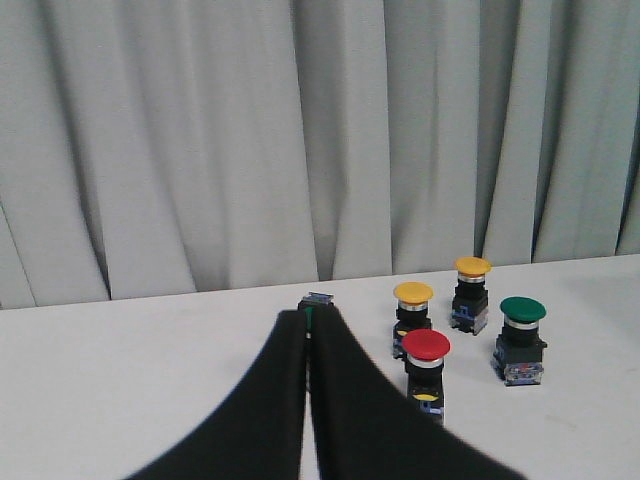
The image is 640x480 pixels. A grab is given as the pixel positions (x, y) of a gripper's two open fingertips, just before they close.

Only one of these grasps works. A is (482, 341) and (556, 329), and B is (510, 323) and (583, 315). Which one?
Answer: A

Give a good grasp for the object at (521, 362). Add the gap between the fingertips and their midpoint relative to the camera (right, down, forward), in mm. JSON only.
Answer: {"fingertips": [[486, 330], [556, 341]], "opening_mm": 59, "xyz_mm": [183, 107, 449]}

